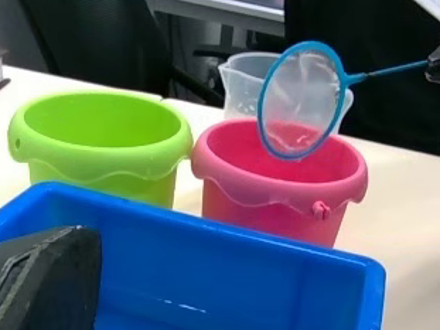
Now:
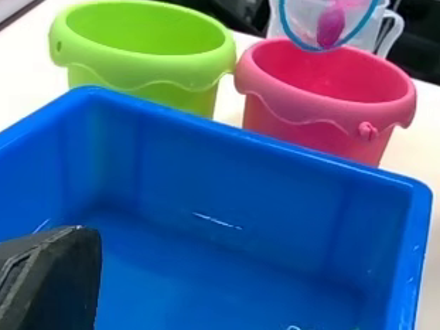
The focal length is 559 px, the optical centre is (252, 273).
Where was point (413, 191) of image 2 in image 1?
[367, 270]
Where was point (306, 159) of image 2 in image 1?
[262, 244]
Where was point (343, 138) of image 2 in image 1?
[298, 218]
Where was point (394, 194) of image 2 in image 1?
[348, 273]
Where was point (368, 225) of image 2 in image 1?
[326, 304]
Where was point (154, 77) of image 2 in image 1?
[113, 168]
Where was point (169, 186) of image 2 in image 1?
[131, 274]
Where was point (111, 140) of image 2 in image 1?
hidden
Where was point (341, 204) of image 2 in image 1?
[299, 285]
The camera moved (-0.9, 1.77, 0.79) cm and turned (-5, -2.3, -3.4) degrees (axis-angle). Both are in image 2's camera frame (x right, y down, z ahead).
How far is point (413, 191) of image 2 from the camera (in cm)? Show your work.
In image 1: (367, 270)
Lens distortion: small
With the camera's turn undone = (367, 270) rotated by (5, 2.3, 3.4) degrees = (393, 228)
Parallax in y = 228 − 191 = 37 px
Pixels from centre = 228 − 273 = -45 px
Depth = (focal length × move down − pixels from centre × move ahead) / parallax = (559 × 1.77 − (-45) × 0.79) / 37 = (989.43 − (-35.55)) / 37 = 1024.98 / 37 = 27.7 cm
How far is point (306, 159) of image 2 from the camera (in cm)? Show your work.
In image 1: (262, 244)
Lens distortion: small
With the camera's turn undone = (262, 244) rotated by (5, 2.3, 3.4) degrees = (288, 196)
Parallax in y = 196 − 159 = 37 px
Pixels from centre = 196 − 273 = -77 px
Depth = (focal length × move down − pixels from centre × move ahead) / parallax = (559 × 1.77 − (-77) × 0.79) / 37 = (989.43 − (-60.83)) / 37 = 1050.26 / 37 = 28.4 cm
